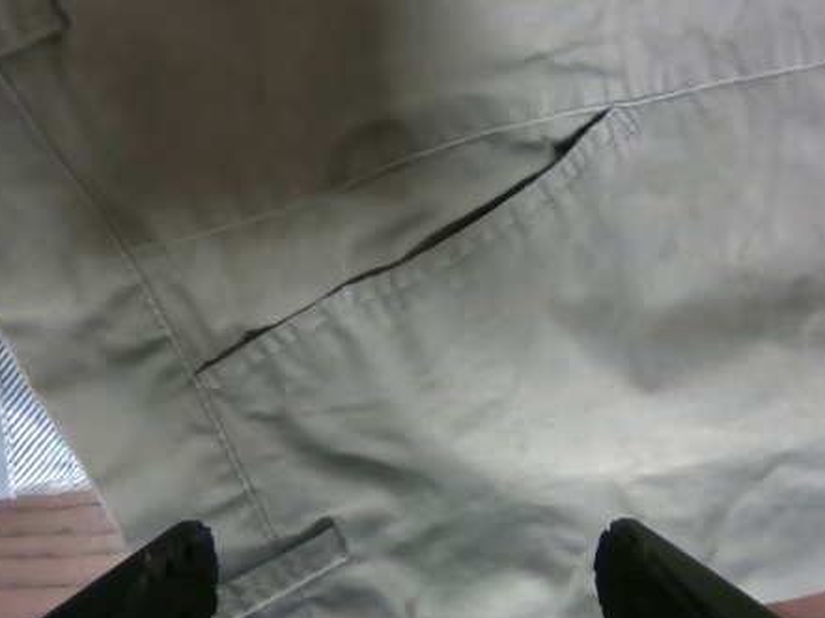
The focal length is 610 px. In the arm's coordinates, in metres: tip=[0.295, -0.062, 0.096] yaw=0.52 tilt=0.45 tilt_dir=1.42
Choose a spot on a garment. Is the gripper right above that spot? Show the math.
Garment: pixel (391, 374)
Going straight down, the gripper lands at: (314, 407)
Gap right in the picture ~ 0.025 m
Gap up in the picture ~ 0.010 m
Picture right, in the arm's axes = (cos(yaw), sin(yaw)) = (cos(0.52), sin(0.52)) = (0.868, 0.497)
Picture up, in the arm's axes = (-sin(yaw), cos(yaw)) = (-0.497, 0.868)
Move = gap right * picture right + gap up * picture up = 0.025 * (0.868, 0.497) + 0.010 * (-0.497, 0.868) = (0.017, 0.021) m
New position = tip + move = (0.295, -0.062) + (0.017, 0.021) = (0.312, -0.041) m
Length of the move = sqrt(0.017**2 + 0.021**2) = 0.027 m
Lined up (within 0.02 m)? 0.027 >= 0.02, so no
